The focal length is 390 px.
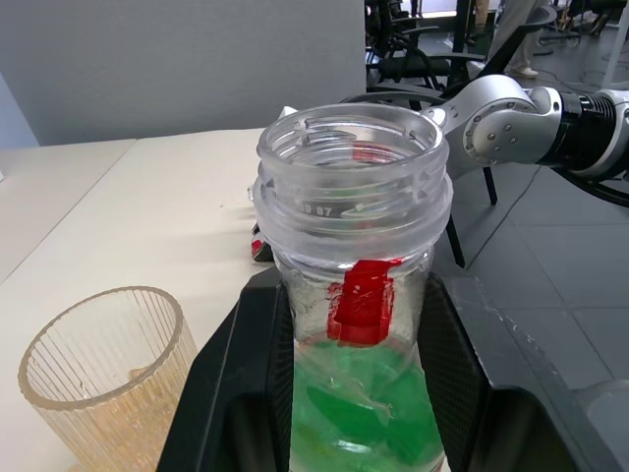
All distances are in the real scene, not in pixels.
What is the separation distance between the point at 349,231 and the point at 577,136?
296 mm

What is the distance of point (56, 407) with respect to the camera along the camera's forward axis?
14.9cm

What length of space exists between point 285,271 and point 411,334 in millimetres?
30

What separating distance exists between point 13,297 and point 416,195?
40.8 centimetres

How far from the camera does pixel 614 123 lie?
0.28 meters

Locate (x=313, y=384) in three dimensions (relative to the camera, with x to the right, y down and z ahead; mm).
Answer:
(-1, 36, 93)

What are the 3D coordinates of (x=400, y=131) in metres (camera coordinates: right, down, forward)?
(0.017, -0.021, 0.080)

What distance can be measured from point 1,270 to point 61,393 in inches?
11.23

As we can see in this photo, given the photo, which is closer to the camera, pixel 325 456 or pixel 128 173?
pixel 325 456

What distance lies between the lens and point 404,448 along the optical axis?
9.7 cm

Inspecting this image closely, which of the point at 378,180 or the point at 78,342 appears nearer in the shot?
the point at 378,180

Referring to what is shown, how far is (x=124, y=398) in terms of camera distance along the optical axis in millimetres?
153

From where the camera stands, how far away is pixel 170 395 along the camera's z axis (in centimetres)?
16.6

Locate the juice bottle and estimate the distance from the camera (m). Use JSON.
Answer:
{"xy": [360, 324], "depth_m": 0.073}

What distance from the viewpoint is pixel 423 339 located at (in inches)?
3.35

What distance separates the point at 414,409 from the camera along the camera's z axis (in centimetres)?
9.5

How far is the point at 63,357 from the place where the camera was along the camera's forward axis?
18.1cm

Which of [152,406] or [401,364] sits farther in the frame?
[152,406]
